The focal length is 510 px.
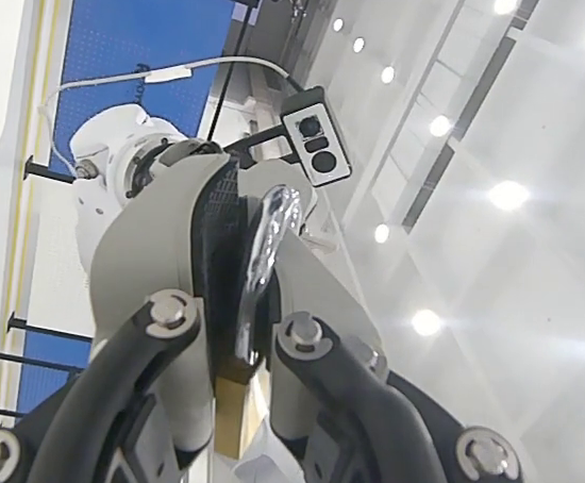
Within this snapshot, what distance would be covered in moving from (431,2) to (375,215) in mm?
4498

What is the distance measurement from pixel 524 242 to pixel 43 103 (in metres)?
7.224

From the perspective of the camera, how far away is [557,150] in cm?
789.7

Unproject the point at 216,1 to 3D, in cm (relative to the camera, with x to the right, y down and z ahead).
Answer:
(-45.6, -145.1, 295.1)

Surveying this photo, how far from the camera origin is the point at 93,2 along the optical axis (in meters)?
2.921

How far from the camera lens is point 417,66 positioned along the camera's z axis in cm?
1023.5

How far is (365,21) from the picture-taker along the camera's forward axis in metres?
11.610

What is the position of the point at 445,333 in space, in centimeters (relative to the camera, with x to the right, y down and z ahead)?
(259.6, 156.1, 899.7)

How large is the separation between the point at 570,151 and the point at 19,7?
8.509 m

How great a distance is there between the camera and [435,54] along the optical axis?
10.096 meters

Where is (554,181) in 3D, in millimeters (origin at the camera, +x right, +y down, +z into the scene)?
(3957, -912, 7882)

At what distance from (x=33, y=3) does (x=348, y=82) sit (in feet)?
32.292

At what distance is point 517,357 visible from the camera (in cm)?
788.6

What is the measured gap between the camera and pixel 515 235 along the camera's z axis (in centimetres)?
822.0

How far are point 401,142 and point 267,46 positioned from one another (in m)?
3.729

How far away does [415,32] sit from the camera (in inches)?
412.02

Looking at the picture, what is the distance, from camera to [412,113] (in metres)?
10.493
